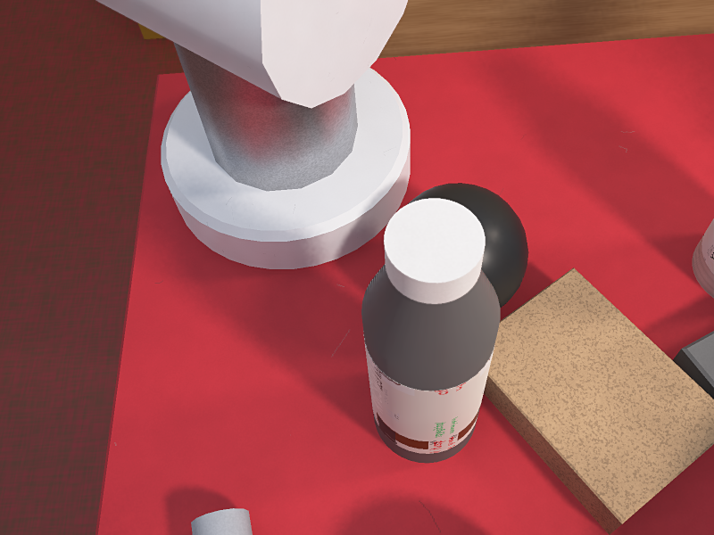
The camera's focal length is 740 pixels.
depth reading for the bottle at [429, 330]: 23.5 cm
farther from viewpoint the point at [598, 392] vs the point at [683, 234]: The point at [683, 234]
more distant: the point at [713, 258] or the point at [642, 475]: The point at [713, 258]
